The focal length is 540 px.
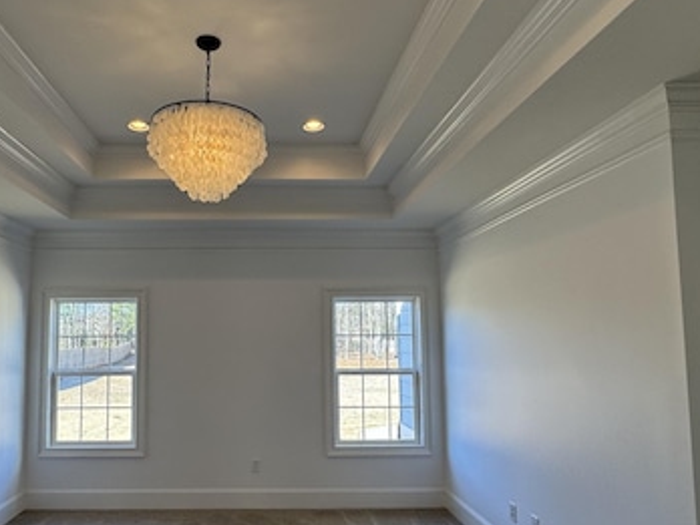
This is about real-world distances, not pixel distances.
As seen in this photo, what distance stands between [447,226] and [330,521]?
2870 mm

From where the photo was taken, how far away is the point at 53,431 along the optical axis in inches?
184

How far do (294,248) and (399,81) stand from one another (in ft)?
7.78

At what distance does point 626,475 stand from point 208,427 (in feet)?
11.3

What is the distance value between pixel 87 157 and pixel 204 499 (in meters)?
3.22

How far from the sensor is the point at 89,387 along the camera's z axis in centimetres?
482

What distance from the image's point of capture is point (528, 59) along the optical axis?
247cm

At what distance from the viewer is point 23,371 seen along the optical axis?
4.61 meters

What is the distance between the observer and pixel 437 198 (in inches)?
169

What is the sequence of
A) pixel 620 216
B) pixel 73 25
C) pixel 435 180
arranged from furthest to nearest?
pixel 435 180 → pixel 620 216 → pixel 73 25

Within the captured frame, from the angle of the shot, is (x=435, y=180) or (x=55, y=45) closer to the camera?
(x=55, y=45)

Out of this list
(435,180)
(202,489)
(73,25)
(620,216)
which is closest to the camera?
(73,25)

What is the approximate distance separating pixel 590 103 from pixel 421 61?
0.79 metres

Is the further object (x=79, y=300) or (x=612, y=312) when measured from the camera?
(x=79, y=300)

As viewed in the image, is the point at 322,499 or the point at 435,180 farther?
the point at 322,499

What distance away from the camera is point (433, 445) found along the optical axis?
207 inches

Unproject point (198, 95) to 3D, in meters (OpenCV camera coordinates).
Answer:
(-0.96, -1.02, 3.28)

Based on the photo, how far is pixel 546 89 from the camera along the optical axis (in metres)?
2.47

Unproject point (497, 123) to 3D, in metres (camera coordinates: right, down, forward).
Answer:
(0.69, -0.67, 2.87)

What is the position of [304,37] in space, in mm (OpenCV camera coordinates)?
(-253, -1114, 2759)

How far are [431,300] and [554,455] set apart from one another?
7.42 ft

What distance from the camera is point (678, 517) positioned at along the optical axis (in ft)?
8.05

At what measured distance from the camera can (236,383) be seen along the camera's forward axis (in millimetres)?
4973
